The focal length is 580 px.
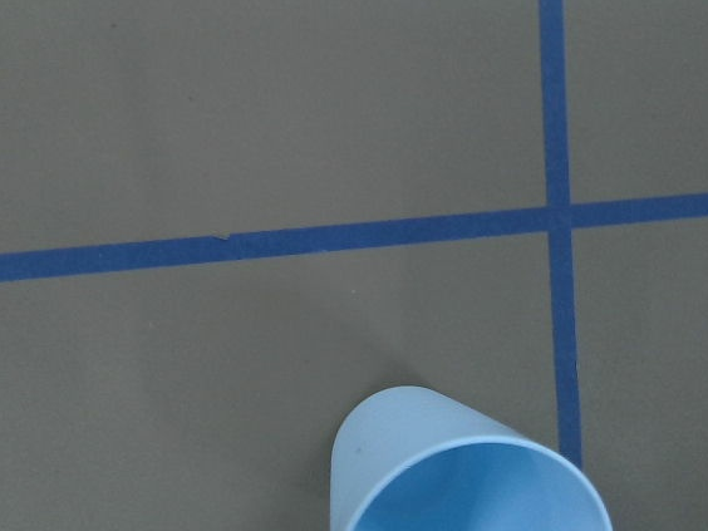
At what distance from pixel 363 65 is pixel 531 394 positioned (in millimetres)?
148

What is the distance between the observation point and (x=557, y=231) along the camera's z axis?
0.24 meters

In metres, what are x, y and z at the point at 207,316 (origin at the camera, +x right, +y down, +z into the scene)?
(-0.055, 0.019, 0.219)

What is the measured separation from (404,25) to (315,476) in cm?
17.9

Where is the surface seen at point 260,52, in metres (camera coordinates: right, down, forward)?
(-0.035, -0.079, 0.215)

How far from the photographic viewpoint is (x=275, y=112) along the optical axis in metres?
0.22

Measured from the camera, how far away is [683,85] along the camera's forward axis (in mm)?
243

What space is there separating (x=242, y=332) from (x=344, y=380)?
4.4 cm

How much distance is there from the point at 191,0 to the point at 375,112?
78 millimetres

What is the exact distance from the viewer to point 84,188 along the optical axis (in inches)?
8.22

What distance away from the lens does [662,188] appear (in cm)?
24.5

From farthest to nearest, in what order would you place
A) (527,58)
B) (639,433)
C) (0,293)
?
(639,433) > (527,58) > (0,293)

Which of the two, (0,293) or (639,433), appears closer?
(0,293)

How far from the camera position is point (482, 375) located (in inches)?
9.38

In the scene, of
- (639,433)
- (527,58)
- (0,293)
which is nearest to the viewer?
(0,293)

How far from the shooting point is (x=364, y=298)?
228 mm

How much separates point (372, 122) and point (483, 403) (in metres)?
0.12

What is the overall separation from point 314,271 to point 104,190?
82mm

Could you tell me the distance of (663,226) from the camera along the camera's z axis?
0.25 metres

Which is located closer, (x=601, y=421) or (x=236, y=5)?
(x=236, y=5)

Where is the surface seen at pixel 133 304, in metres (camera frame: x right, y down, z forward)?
(-0.082, 0.014, 0.214)

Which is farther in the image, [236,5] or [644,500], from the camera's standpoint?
[644,500]

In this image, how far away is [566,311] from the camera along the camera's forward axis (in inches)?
9.51
